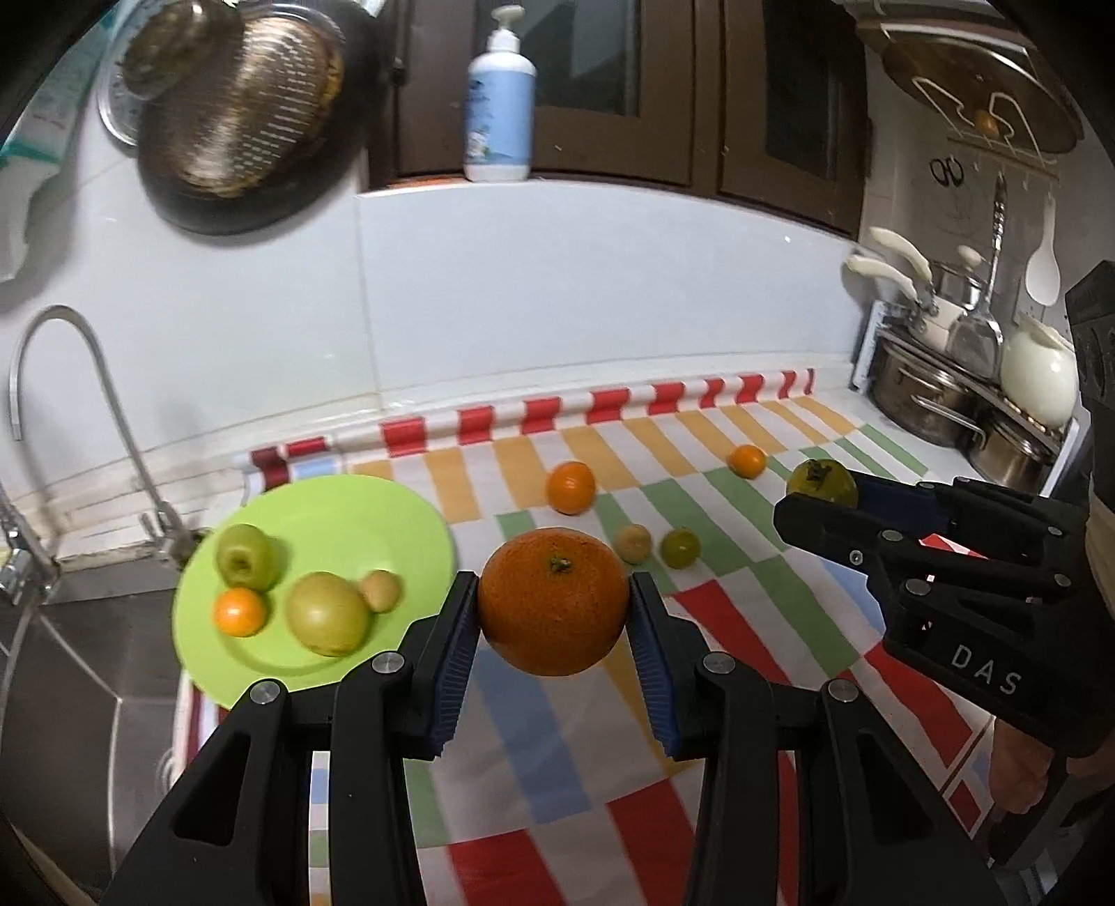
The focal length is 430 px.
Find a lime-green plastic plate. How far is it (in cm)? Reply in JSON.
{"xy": [350, 527], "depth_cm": 31.0}
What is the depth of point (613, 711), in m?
0.207
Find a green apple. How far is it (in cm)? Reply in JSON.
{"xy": [245, 552], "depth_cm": 23.1}
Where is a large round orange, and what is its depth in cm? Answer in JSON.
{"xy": [551, 605], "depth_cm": 9.8}
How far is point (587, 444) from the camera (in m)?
0.426
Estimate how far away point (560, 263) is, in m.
0.368
